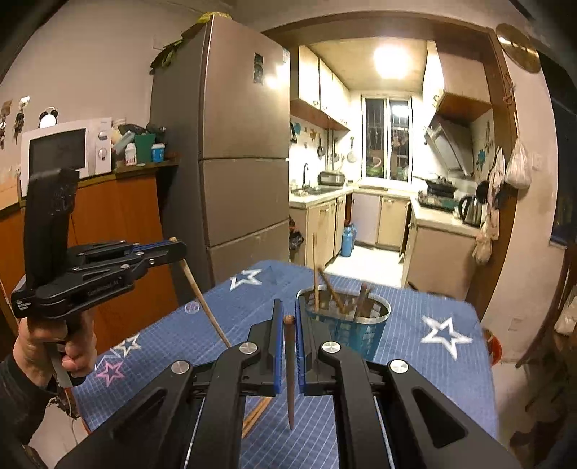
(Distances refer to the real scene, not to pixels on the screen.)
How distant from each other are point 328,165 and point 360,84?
1377 mm

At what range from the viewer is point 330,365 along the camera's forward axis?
0.241 ft

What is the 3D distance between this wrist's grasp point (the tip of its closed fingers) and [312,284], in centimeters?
54.8

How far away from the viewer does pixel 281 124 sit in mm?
1037

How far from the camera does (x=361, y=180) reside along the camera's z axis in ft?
10.377

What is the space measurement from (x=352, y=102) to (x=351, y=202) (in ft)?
5.228

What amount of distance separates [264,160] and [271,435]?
40.18 inches

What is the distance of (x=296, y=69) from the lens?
144.8cm

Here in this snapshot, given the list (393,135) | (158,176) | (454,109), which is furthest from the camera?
(393,135)

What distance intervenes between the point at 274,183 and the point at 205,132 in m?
0.477

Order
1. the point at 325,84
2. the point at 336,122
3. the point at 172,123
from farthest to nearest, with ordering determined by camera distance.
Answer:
the point at 336,122, the point at 325,84, the point at 172,123

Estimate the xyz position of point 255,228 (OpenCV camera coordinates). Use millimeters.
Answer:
(-151, -80, 1049)

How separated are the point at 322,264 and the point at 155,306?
1.636m

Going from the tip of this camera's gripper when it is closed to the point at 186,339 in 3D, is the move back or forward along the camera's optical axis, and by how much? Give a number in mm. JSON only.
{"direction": "forward", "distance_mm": 296}

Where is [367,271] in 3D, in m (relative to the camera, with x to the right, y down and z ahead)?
(0.871, 0.277, 2.303)

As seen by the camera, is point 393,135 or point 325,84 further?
point 393,135

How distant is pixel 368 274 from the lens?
7.303 feet

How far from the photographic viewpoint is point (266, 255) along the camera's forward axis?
3.776ft

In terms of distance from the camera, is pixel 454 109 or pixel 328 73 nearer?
pixel 454 109

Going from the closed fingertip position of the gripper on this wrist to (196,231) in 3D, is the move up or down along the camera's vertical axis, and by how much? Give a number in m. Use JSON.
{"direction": "up", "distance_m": 0.098}

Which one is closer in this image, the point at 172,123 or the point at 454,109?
the point at 172,123

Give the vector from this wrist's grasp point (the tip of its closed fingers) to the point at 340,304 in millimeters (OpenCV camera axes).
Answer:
(80, 53, 195)

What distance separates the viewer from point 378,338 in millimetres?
319

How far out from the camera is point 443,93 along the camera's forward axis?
36.34 inches

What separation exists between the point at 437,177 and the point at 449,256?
1118mm

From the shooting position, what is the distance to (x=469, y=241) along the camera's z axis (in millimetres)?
1084

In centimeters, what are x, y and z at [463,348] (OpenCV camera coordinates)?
(40.3, 23.5, 34.6)
